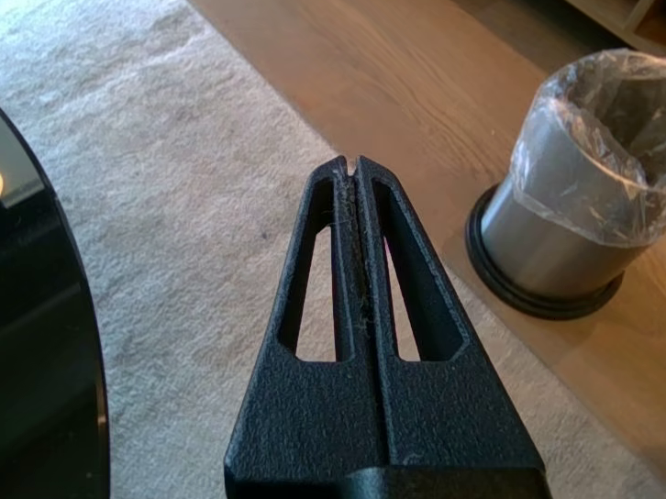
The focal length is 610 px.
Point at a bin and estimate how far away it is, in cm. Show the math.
Position in the image: (593, 192)
Opposite edges: (558, 71), (655, 241)
Span in pixels = √((655 - 558)² + (241 - 71)²) = 196 px
Actual span ≈ 20.7 cm
Depth = focal length · actual span / span in pixels = 610 · 20.7 / 196 = 64.4 cm
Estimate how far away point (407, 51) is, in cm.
112.0
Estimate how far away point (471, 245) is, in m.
0.888
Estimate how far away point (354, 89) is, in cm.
106.4
